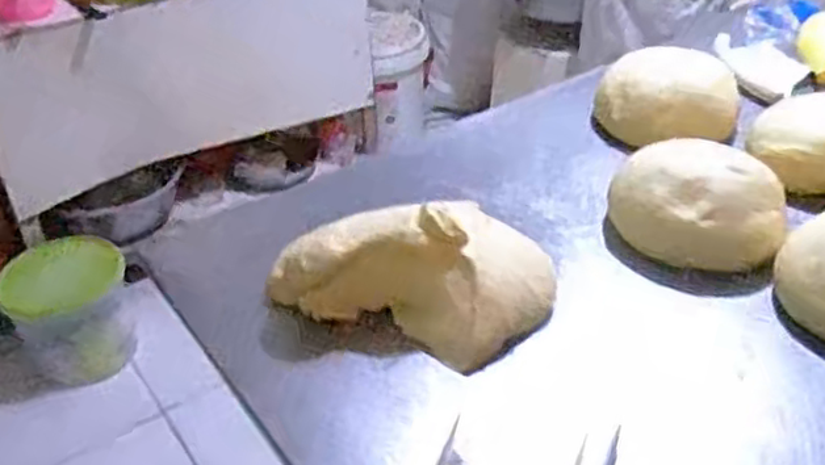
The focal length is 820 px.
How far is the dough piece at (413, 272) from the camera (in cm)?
70.6
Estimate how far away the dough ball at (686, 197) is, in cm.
76.2
